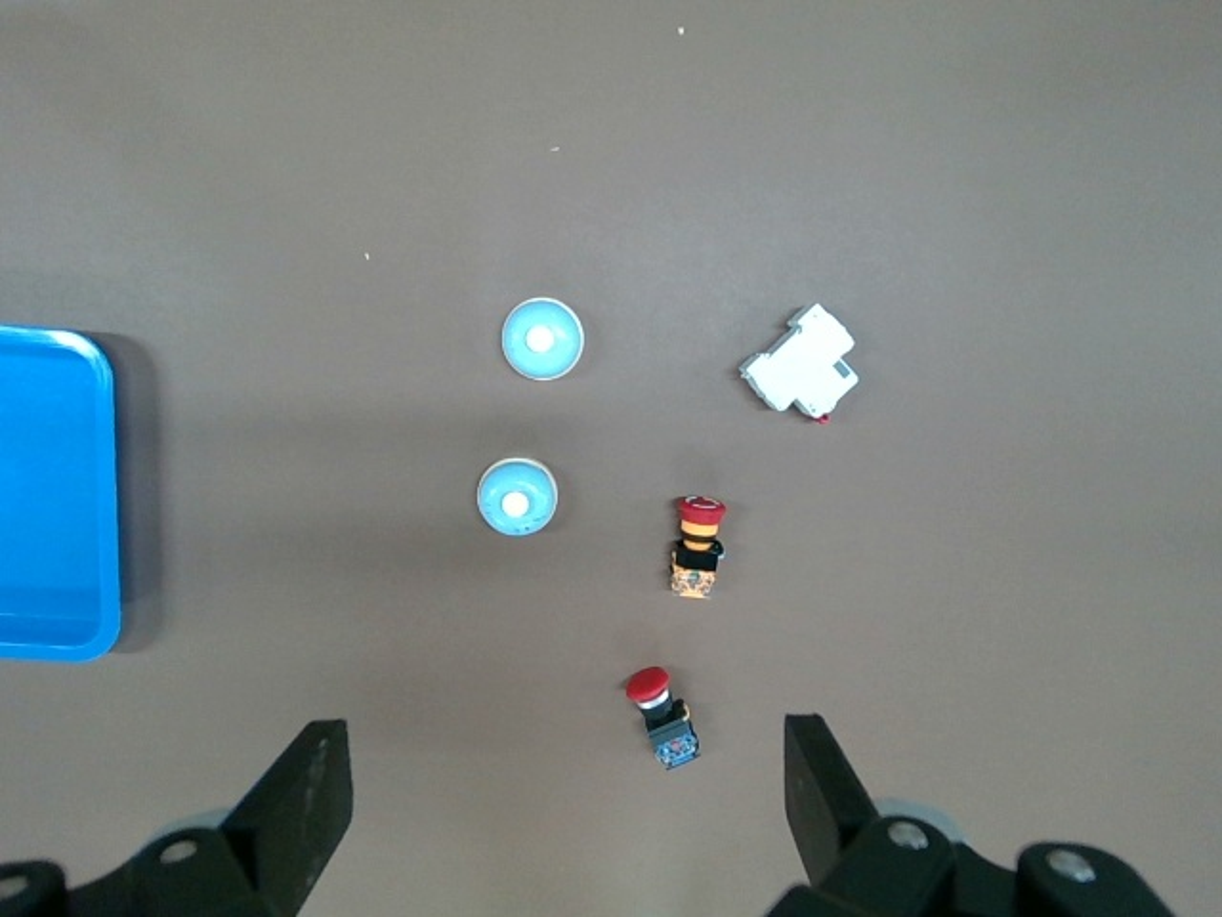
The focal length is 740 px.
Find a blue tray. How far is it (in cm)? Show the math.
Pixel: (86, 633)
Edges: (61, 331), (61, 661)
Apparent span = 661 - 331 = 330 px
True span ≈ 26.1 cm
Distance = focal length * true span / apparent span = 740 * 26.1 / 330 = 58.5 cm
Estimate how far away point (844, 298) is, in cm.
58.6
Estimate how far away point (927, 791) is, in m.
0.655
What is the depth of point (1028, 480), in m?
0.612
